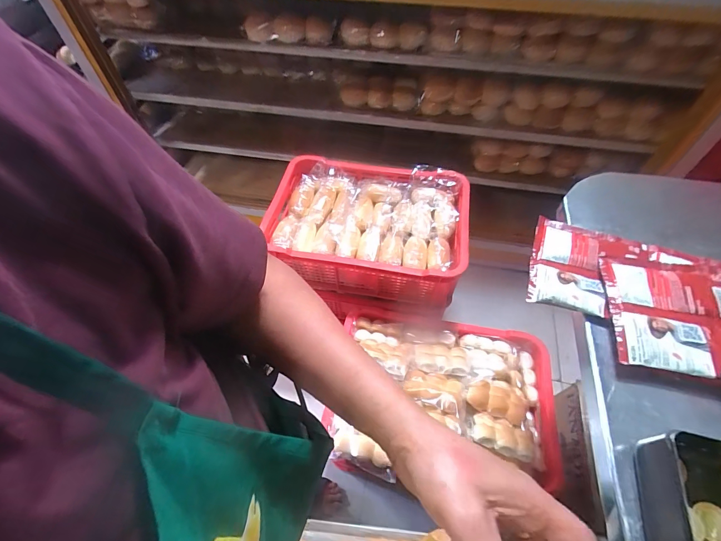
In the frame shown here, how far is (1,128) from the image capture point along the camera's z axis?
121 millimetres

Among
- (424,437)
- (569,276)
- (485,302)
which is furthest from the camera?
(485,302)

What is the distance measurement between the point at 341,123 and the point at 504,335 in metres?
0.877

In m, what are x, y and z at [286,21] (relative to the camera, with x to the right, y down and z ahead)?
(-0.176, -0.595, 0.827)

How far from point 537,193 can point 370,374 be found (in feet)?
3.748

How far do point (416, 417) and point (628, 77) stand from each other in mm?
1043

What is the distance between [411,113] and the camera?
1054 millimetres

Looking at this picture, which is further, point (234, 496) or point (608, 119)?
point (608, 119)

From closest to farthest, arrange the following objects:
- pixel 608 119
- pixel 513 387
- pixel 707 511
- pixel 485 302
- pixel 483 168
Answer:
pixel 707 511 < pixel 513 387 < pixel 608 119 < pixel 483 168 < pixel 485 302

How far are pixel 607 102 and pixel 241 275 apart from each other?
1.092 m

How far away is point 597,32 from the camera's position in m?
0.770

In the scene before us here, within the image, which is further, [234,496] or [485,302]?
[485,302]

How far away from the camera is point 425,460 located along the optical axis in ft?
0.692

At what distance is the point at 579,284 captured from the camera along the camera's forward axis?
405 millimetres

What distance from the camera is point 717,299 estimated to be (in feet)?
1.194

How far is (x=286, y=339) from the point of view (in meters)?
0.282

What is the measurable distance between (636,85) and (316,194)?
0.855 metres

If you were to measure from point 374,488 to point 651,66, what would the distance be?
1.301 meters

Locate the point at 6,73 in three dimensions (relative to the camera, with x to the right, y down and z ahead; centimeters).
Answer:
(-12.7, -7.1, 12.4)

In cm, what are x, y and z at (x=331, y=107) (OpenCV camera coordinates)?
(-8.9, -50.6, 107.1)

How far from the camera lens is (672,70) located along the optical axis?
2.632 feet

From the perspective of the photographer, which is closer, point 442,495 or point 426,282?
point 442,495

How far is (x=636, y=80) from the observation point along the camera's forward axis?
851mm
